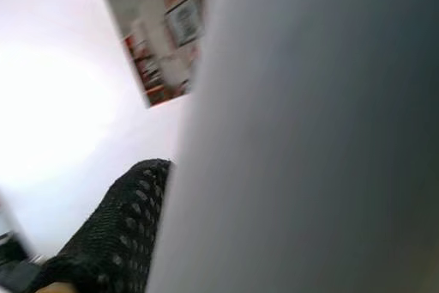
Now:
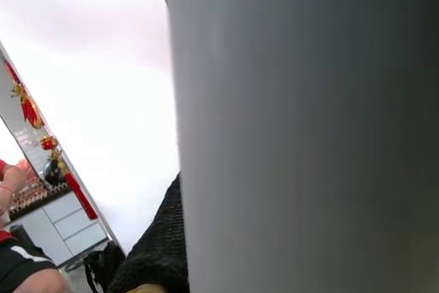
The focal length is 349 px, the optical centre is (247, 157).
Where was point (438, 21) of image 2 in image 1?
out of view
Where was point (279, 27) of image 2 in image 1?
out of view
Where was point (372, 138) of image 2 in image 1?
out of view
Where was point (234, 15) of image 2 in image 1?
out of view
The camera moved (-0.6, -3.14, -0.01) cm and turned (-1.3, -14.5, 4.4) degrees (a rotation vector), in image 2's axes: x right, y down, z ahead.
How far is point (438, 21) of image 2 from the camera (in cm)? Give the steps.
Match in image 1: out of view, so can't triangulate
Estimated depth ≈ 3.7 cm
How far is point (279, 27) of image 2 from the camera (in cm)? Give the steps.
Match in image 1: out of view, so can't triangulate
Estimated depth ≈ 4.1 cm
